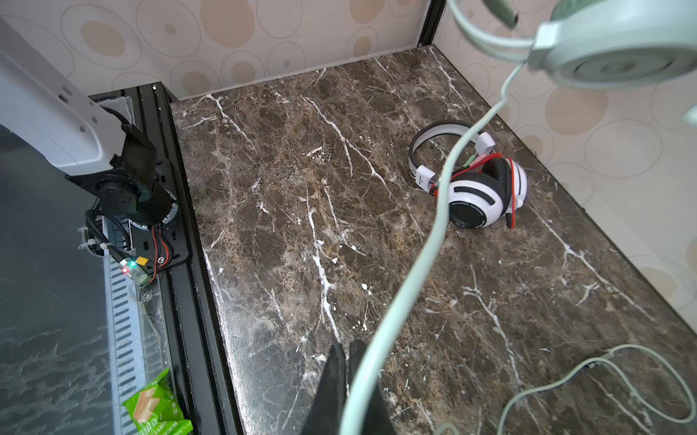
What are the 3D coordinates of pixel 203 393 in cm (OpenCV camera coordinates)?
(-18.8, 21.8, 31.7)

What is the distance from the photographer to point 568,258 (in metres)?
0.46

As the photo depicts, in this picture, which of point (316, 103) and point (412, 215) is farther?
point (316, 103)

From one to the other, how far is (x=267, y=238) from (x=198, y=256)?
0.11 m

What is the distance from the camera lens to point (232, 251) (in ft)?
1.31

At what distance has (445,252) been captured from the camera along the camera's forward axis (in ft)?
1.43

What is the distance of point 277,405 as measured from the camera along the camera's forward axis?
0.32m

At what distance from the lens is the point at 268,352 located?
0.34m

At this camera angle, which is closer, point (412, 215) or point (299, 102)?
point (412, 215)

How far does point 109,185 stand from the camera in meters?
0.29

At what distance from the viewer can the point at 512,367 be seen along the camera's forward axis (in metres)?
0.37

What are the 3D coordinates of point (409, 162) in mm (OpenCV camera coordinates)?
(127, -101, 507)

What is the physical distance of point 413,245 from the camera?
1.432 ft

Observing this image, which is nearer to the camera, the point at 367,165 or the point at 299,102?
the point at 367,165

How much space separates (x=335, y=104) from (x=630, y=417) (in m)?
0.71

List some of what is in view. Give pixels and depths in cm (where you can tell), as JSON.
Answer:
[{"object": "white-and-black headphones", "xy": [471, 189], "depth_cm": 38.9}, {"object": "slack cable", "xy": [597, 360]}]

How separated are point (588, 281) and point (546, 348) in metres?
0.16

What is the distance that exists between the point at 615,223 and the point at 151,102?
988 mm
